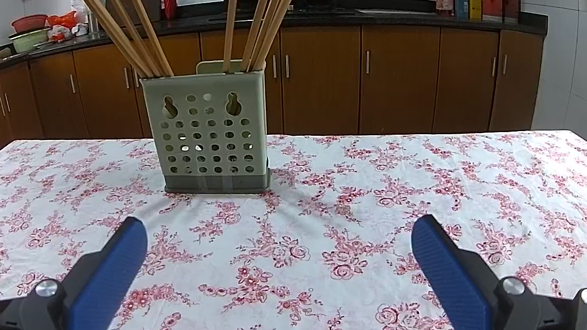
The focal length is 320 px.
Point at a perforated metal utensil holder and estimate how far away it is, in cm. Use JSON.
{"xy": [207, 119], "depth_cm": 33.0}
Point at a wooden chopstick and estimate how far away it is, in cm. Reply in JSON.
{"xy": [161, 58], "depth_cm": 29.7}
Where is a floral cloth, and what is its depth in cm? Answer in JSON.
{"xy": [280, 329], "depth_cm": 19.8}
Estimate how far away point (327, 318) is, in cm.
20.5
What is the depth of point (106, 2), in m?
1.82
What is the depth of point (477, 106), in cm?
151.0
